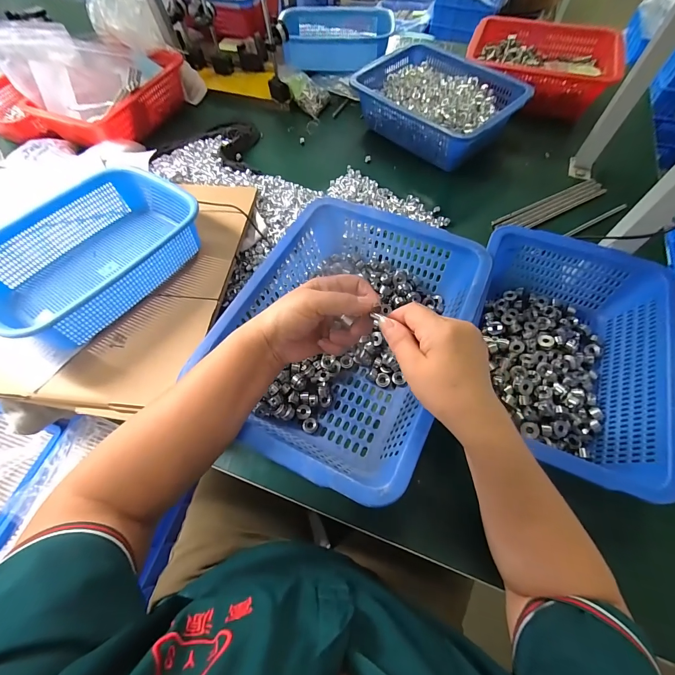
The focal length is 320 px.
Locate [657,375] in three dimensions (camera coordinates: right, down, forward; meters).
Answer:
(0.364, 0.043, 0.367)

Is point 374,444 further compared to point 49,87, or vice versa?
point 49,87

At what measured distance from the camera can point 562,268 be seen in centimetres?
47.6

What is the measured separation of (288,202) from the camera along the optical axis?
0.606 m

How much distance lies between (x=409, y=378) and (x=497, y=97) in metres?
0.714

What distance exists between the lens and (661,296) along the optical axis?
0.410 meters

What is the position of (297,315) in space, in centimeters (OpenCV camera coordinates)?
(-3.7, -2.0, 29.6)

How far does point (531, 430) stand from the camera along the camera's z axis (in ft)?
1.277

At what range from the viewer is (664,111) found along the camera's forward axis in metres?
1.523

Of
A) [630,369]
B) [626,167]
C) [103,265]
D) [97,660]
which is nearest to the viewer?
[97,660]

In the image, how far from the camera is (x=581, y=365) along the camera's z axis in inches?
17.52

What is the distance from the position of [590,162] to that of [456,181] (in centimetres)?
26.3

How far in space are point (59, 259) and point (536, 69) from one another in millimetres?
1011

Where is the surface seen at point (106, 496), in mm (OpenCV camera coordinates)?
(-186, 128, 260)

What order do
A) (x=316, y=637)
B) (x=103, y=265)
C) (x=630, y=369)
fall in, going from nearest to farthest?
(x=316, y=637)
(x=630, y=369)
(x=103, y=265)

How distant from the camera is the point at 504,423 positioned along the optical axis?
0.280 metres

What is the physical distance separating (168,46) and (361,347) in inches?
32.06

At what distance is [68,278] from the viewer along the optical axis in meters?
0.484

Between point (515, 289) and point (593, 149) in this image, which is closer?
point (515, 289)

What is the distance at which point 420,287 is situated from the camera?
20.01 inches

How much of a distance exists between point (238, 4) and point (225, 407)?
3.518 feet

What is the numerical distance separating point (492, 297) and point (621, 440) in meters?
0.248

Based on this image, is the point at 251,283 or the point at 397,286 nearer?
the point at 251,283
